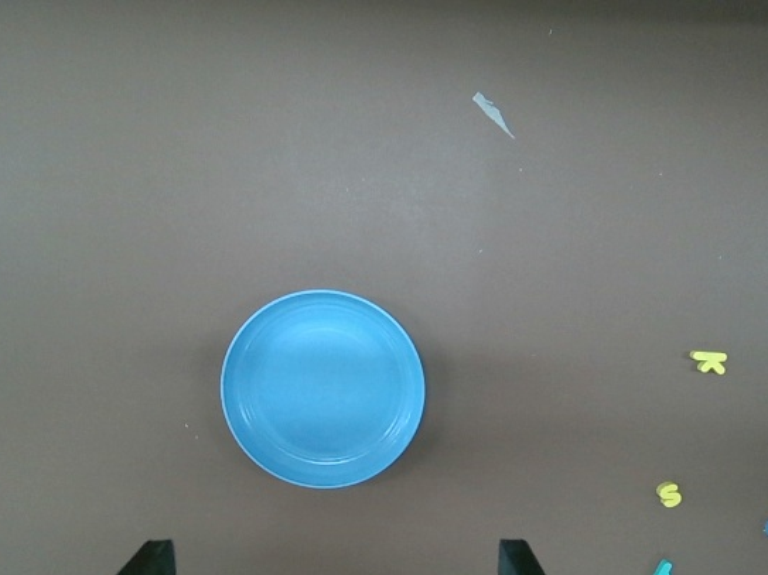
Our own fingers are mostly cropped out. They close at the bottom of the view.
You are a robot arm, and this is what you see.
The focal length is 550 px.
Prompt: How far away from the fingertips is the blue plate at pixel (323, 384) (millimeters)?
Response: 388 mm.

